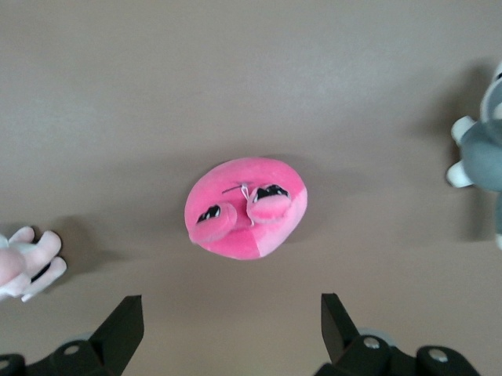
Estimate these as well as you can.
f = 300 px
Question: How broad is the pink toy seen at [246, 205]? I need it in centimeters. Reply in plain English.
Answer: The real-world width of the pink toy seen at [246, 205] is close to 17.5 centimeters.

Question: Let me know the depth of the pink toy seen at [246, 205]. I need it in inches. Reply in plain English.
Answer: The range from the camera to the pink toy seen at [246, 205] is 14.7 inches.

